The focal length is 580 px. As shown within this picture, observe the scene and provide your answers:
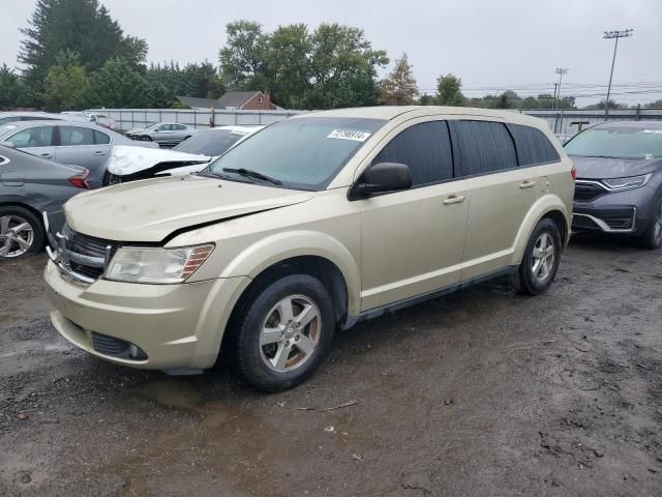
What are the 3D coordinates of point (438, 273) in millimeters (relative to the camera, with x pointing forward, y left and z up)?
(4520, -832, -197)

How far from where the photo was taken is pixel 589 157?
8.55 metres

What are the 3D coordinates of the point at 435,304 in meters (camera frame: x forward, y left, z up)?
(5.50, -0.99, -0.53)

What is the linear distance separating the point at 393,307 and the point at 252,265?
1.35 metres

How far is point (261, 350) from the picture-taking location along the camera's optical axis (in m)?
3.47

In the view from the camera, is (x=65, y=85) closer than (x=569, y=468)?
No

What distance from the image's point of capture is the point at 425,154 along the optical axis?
14.8 feet

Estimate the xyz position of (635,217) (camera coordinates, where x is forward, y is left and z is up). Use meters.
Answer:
(7.56, -3.96, 0.40)

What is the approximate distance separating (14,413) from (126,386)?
2.09 feet

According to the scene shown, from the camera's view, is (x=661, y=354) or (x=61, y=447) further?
(x=661, y=354)

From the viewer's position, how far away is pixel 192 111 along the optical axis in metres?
39.8

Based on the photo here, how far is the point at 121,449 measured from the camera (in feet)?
10.0

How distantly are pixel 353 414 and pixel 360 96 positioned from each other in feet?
224

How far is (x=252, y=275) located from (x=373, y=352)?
1.45 metres

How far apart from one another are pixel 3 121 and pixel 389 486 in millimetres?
14563

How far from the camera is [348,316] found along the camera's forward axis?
3.99m

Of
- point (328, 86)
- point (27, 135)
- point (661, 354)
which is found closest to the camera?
point (661, 354)

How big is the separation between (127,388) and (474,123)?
3.45 meters

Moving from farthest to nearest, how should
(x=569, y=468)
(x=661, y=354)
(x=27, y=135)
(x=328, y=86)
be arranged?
(x=328, y=86), (x=27, y=135), (x=661, y=354), (x=569, y=468)

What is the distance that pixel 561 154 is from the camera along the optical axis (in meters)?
5.92

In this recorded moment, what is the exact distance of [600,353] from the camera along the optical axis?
446 cm

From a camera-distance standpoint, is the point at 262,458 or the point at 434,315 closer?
the point at 262,458

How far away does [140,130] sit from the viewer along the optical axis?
33.3 m
